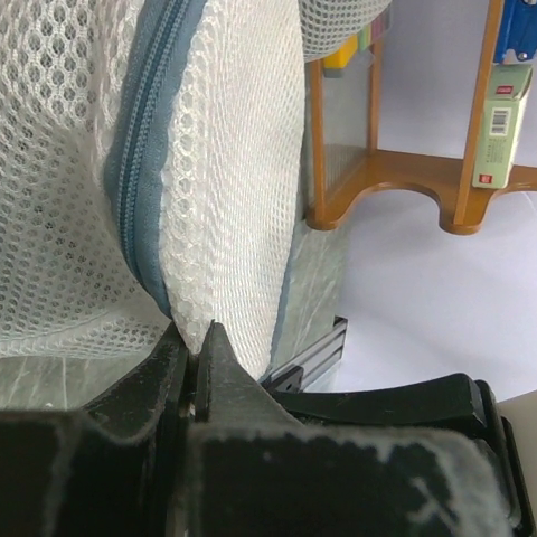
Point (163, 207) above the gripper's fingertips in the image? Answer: yes
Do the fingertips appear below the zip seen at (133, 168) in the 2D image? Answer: yes
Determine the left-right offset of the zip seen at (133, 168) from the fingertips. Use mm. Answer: 14 millimeters to the left
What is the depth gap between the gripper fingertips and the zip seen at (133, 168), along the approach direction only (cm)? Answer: 0.7 centimeters
